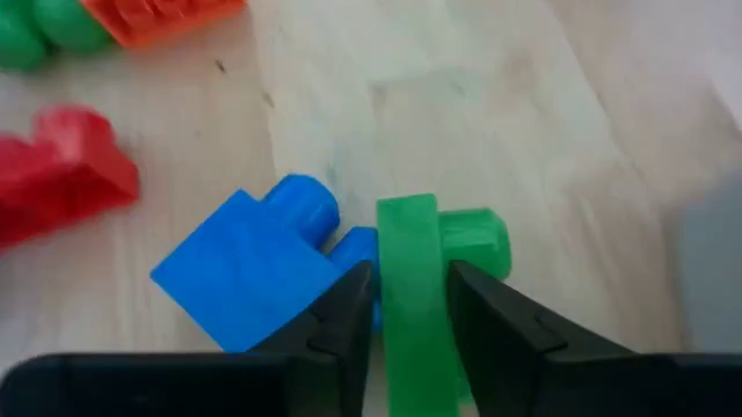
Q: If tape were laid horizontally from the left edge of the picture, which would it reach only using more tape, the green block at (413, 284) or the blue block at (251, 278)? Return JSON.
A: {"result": "the green block"}
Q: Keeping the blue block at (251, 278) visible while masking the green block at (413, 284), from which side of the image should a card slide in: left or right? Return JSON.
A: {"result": "right"}
